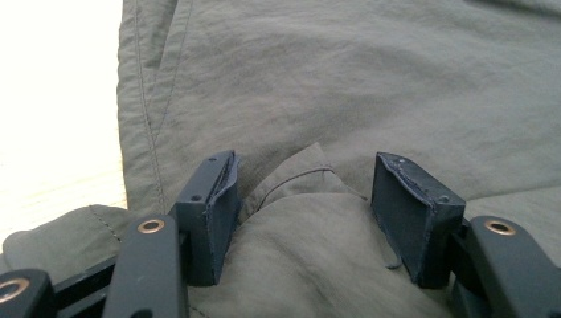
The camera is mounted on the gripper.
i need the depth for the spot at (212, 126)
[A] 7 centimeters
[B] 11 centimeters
[B]
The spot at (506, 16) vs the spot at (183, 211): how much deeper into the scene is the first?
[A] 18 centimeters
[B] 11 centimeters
[B]
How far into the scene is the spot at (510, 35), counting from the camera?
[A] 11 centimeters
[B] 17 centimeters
[B]
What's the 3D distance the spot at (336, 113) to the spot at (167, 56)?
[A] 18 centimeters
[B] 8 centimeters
[B]
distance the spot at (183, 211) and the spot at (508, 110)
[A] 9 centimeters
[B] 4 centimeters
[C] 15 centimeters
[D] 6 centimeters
[C]
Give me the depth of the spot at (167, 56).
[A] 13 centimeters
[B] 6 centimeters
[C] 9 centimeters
[A]
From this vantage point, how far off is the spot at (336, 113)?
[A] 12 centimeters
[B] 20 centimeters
[A]
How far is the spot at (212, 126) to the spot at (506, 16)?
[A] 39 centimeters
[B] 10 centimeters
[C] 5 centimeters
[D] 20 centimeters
[D]
